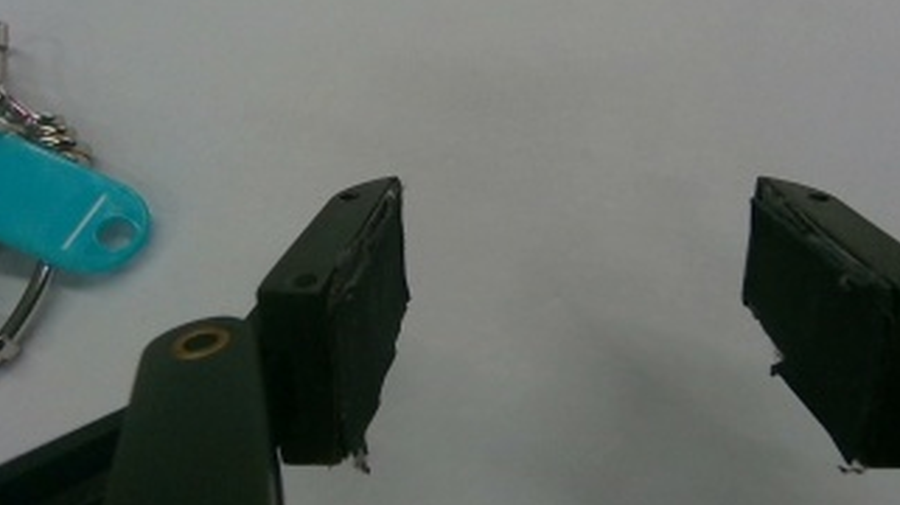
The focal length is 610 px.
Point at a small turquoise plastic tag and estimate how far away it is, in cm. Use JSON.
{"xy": [15, 192], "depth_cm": 13.2}
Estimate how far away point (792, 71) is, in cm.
17.7
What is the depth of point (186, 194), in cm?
15.1
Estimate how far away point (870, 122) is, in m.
0.17
